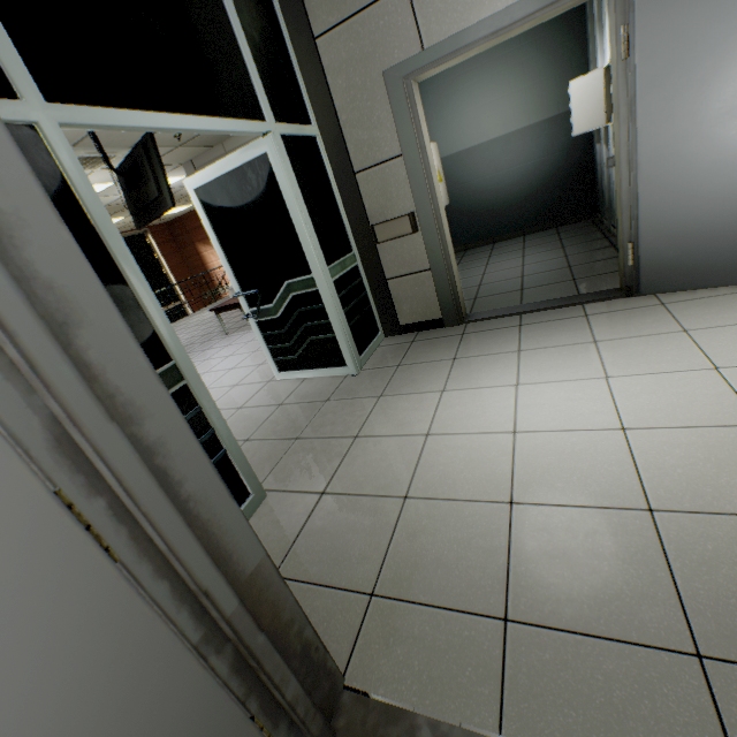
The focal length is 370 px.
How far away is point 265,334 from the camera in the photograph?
11.9 feet

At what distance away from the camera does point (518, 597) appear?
4.20 feet

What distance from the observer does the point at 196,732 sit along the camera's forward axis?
70 cm

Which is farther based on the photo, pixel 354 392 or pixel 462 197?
pixel 462 197

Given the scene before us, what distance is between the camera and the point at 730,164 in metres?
2.35

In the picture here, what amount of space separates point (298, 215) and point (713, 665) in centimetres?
305

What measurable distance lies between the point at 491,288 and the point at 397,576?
3.67m

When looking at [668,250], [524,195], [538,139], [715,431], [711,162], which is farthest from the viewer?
[524,195]

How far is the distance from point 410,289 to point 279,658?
3.23 metres

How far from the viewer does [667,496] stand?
1432 mm

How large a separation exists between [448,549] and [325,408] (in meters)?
1.67

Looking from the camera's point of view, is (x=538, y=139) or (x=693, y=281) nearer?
(x=693, y=281)

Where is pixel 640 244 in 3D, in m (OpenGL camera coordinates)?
(2.05, 0.93, -2.78)

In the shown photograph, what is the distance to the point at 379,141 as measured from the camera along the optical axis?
315 cm

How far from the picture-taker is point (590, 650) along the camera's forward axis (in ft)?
3.58

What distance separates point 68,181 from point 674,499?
8.80ft

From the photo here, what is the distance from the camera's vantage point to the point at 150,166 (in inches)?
181

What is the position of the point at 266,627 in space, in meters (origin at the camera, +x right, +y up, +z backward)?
(-0.26, -0.66, -0.95)

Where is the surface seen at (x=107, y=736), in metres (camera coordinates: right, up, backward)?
(-0.42, -0.59, -0.59)

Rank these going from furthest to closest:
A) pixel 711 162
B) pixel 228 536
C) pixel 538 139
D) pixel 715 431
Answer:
pixel 538 139, pixel 711 162, pixel 715 431, pixel 228 536

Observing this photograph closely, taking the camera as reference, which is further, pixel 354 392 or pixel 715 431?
pixel 354 392

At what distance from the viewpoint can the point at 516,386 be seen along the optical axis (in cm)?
242

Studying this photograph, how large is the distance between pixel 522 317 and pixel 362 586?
2.72 meters
